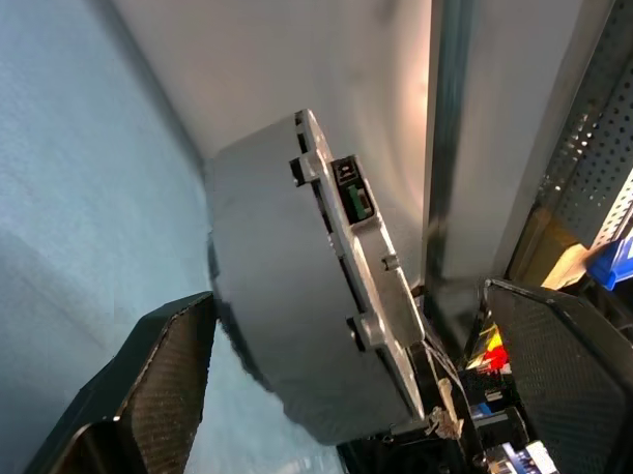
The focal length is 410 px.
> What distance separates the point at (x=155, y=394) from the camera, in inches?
Around 2.7 inches
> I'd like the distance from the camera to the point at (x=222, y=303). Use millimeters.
Around 89 millimeters
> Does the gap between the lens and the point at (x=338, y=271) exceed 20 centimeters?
No
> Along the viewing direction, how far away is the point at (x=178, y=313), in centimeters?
Around 8.2 centimeters
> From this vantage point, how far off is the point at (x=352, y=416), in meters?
Around 0.093 meters
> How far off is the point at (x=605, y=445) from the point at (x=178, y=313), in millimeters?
Around 77 millimeters
